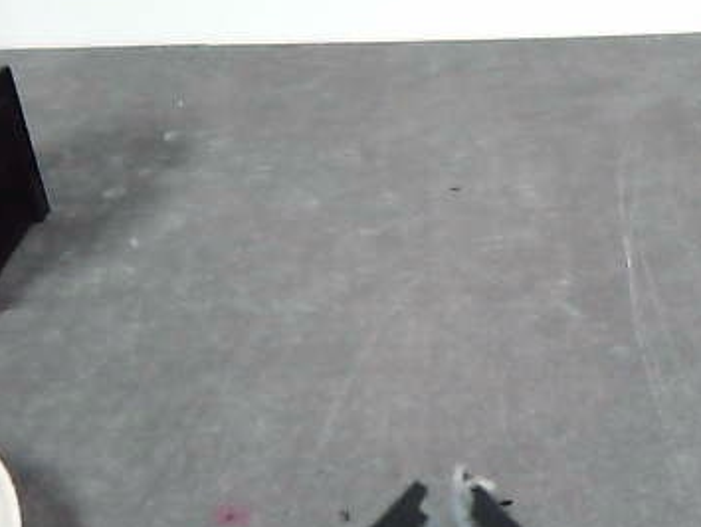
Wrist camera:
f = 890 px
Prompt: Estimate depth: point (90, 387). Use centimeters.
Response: 35.5 centimeters, roughly.

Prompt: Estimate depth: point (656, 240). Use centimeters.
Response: 42.7 centimeters, roughly.

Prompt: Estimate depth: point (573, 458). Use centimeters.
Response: 29.9 centimeters, roughly.

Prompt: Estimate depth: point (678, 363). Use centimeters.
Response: 34.0 centimeters, roughly.

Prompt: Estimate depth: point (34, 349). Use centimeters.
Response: 38.0 centimeters, roughly.

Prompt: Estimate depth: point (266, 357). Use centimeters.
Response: 36.4 centimeters, roughly.

